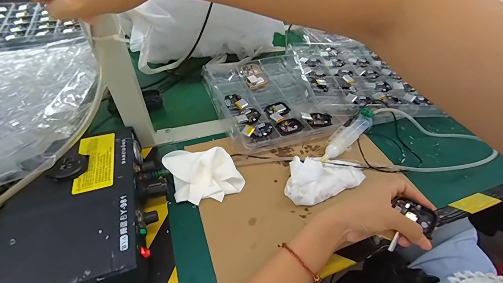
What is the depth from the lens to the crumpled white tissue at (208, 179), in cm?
40.4
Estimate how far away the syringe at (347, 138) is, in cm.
45.7
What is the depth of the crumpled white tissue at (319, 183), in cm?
41.9
